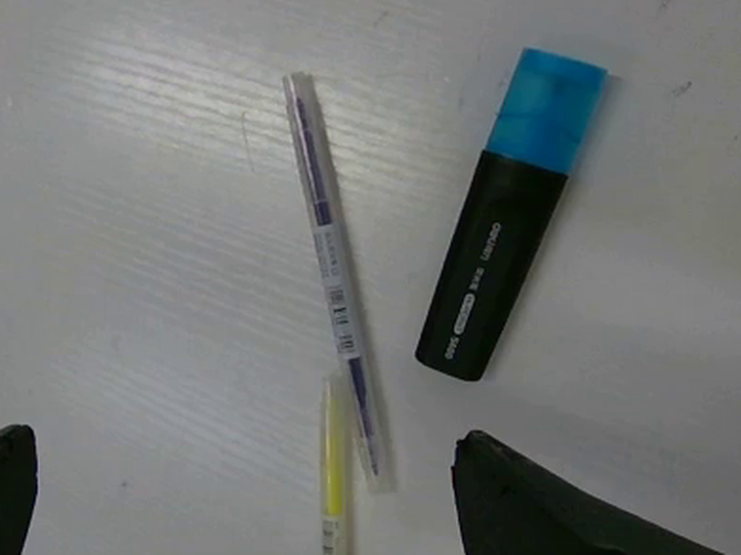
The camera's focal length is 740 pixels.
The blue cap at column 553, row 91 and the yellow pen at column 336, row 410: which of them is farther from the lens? The yellow pen.
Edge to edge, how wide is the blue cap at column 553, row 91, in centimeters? 2.5 centimeters.
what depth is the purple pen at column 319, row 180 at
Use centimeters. 26.0 centimeters.
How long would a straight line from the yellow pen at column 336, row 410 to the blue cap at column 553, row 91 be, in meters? 0.130 meters.
